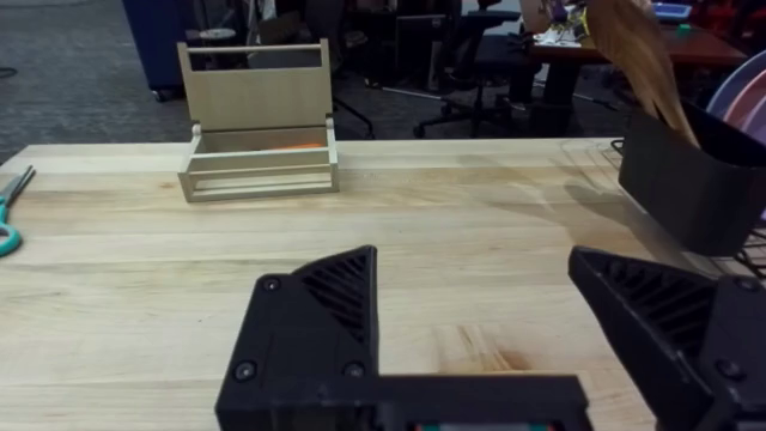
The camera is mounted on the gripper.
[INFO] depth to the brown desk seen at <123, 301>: 395 millimetres
